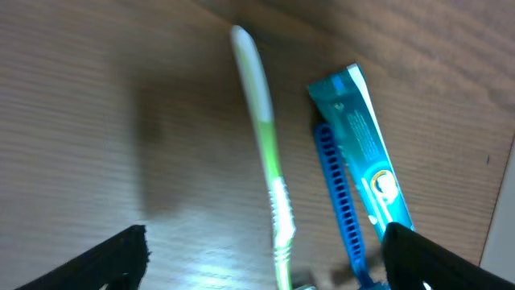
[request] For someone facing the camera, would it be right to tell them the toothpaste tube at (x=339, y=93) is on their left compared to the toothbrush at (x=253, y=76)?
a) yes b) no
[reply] a
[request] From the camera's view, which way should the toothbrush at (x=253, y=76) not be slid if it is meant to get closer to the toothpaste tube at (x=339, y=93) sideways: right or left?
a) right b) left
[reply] b
